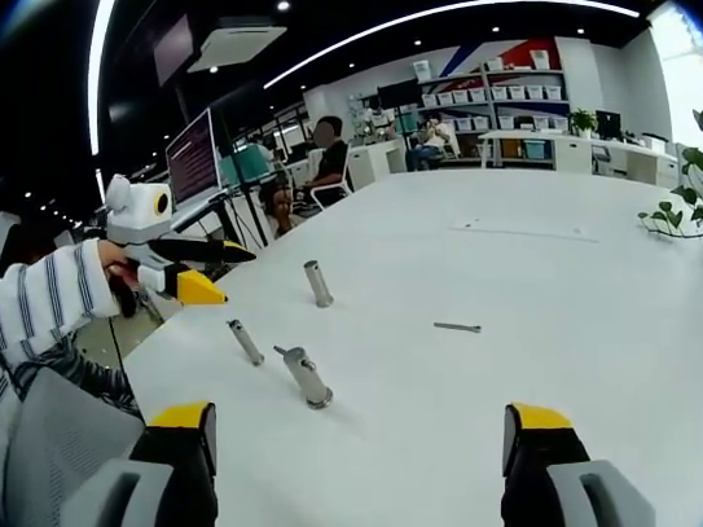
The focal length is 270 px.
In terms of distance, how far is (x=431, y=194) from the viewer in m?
0.735

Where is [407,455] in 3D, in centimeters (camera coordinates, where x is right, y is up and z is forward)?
(4.3, -14.3, 16.7)

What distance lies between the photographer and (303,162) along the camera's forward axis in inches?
152.37

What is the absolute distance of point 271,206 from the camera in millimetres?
2422

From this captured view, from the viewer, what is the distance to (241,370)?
29.9 centimetres

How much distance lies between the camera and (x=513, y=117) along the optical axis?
3651mm

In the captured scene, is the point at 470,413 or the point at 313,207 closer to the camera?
the point at 470,413

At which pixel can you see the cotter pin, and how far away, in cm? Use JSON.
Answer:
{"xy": [458, 326], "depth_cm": 27.6}

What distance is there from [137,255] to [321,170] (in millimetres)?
2305

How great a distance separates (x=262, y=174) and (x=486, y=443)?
194.9cm

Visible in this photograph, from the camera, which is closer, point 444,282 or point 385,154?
point 444,282

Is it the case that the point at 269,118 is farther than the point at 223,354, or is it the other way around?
the point at 269,118

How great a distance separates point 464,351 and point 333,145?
7.741 ft

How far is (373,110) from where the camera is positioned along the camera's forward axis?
4334mm

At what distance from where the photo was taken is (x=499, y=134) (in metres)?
2.479

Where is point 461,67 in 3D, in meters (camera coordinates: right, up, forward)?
(2.033, 3.687, 3.847)

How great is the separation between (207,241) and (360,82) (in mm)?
6023

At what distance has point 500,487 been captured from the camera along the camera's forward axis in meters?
0.118
